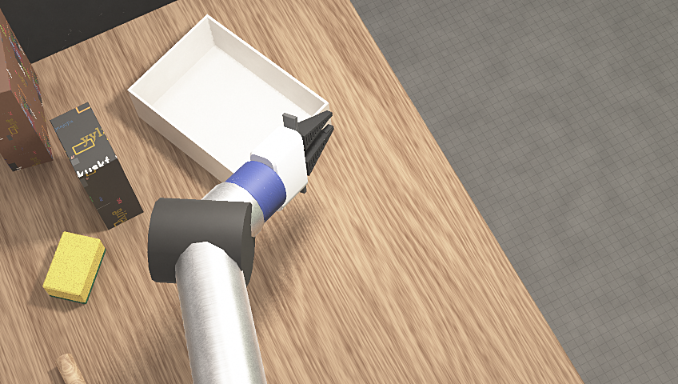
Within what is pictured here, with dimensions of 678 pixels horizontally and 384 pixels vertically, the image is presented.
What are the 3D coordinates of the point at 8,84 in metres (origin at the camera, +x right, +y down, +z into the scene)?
(-0.455, -0.148, 1.623)

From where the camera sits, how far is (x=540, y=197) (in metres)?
2.608

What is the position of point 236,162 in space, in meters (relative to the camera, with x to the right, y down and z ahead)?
(-0.156, -0.044, 1.786)

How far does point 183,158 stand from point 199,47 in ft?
0.601

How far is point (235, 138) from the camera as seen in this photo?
1.804 m

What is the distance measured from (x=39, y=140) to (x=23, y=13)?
0.281 m

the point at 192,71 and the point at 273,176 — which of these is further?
the point at 192,71

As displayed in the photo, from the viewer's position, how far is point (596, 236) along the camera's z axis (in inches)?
100.78

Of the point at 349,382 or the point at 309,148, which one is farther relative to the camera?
the point at 349,382

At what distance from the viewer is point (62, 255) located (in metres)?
1.696

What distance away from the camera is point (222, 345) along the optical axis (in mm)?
1237

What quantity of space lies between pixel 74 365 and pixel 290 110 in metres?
0.503

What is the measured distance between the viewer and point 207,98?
1.838 m

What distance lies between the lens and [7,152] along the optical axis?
5.753ft

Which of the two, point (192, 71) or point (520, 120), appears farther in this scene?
point (520, 120)

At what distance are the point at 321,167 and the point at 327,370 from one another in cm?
31.6

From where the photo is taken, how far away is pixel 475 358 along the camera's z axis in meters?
1.634
